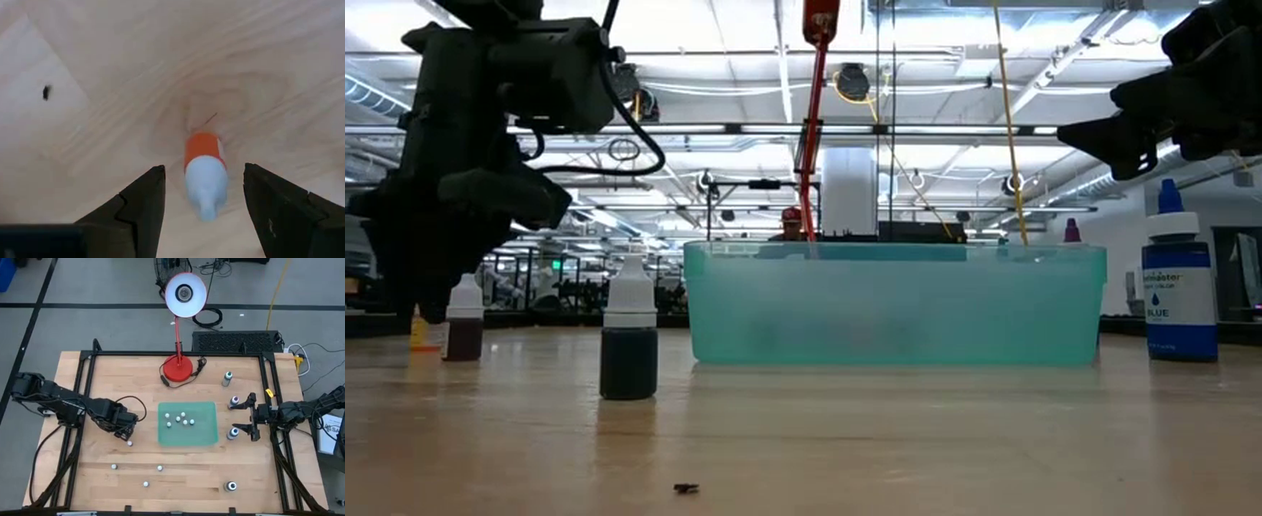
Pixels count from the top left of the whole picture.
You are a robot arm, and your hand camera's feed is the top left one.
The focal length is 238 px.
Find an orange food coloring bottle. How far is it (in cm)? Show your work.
Location: (204, 170)
Edges: (185, 178), (226, 174)
Span in pixels = sqrt((226 - 185)**2 + (178 - 174)**2) = 41 px
True span ~ 1.7 cm
Depth = focal length * true span / span in pixels = 238 * 1.7 / 41 = 9.9 cm
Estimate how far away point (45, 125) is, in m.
0.137
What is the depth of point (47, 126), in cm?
13.7
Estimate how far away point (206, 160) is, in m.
0.099
